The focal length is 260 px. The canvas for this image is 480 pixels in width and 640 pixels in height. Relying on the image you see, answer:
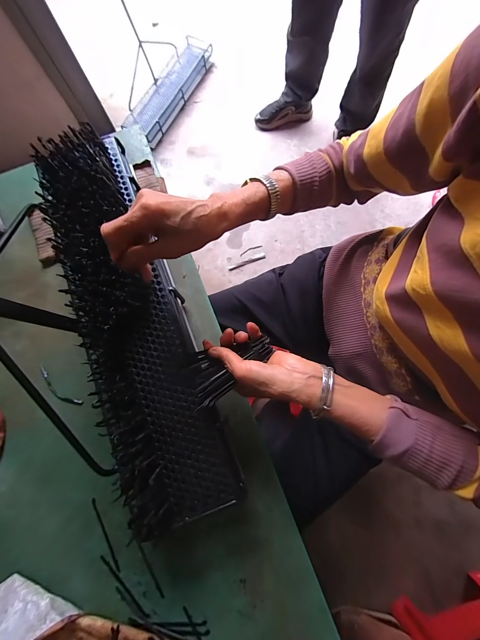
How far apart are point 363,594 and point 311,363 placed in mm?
1094

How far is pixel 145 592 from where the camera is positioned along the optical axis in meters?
0.38

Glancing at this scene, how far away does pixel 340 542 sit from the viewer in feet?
3.20

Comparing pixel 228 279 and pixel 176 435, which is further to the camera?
pixel 228 279

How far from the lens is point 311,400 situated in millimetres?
280

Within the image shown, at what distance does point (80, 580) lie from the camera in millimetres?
383

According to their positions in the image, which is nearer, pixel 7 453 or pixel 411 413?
pixel 411 413

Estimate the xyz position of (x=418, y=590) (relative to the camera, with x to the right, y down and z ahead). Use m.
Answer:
(0.617, 0.935, 0.885)

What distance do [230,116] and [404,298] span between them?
152.4 cm

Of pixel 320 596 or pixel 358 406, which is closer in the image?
pixel 358 406

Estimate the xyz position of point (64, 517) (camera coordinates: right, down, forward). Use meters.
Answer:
(-0.278, 0.313, 0.407)

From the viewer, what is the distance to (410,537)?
985 millimetres

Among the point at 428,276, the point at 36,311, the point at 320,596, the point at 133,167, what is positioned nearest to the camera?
the point at 428,276

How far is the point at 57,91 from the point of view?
3.452ft

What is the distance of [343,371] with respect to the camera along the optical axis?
0.43 meters

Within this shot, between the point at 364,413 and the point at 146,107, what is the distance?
158.8 cm

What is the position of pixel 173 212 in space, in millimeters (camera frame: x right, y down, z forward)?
(-68, -110, 261)

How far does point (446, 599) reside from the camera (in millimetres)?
867

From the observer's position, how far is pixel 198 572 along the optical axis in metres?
0.39

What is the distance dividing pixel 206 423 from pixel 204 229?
24.9cm

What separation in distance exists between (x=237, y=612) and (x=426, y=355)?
44.8 cm

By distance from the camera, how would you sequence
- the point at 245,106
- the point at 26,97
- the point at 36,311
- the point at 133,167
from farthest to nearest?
the point at 245,106, the point at 26,97, the point at 133,167, the point at 36,311

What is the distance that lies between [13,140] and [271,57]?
4.623 feet
